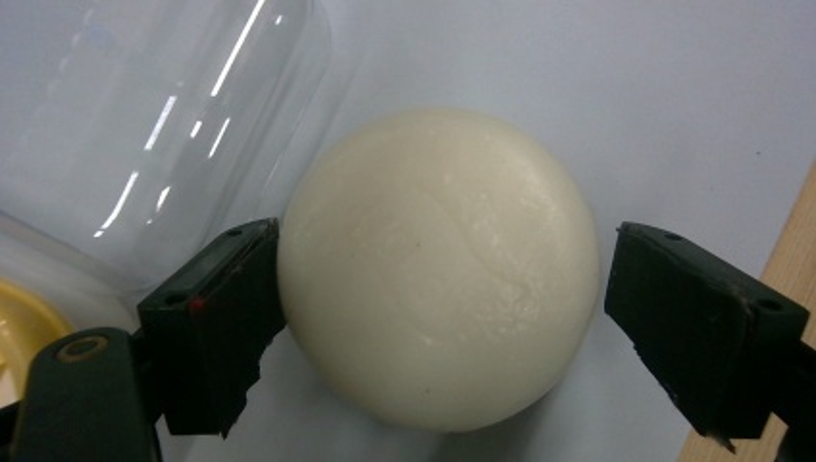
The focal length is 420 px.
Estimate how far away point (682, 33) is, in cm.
11.5
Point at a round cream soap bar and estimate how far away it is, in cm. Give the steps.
Pixel: (437, 251)
Opposite edges: (437, 110), (437, 430)
Size in the image = 430 − 110 = 320 px
Real size ≈ 6.1 cm
Distance = focal length × real size / size in the image = 420 × 6.1 / 320 = 8.0 cm
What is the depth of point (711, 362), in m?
0.07
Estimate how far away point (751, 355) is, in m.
0.06
